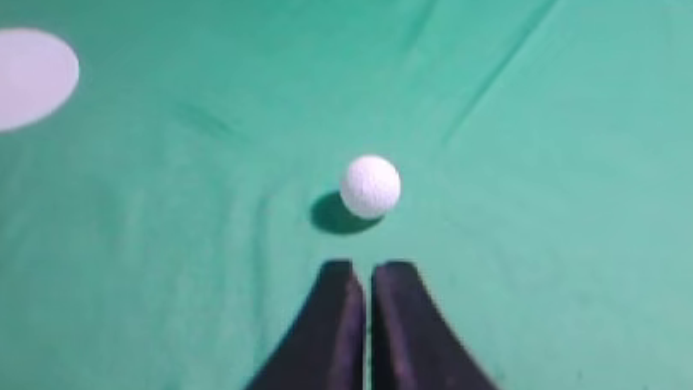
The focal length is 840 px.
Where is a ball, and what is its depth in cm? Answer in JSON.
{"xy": [368, 187], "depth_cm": 53.7}
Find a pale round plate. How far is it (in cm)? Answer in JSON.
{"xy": [7, 77], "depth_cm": 70.7}
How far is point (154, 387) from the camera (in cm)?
47.5
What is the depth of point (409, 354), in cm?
8.8
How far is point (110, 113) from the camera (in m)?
0.673
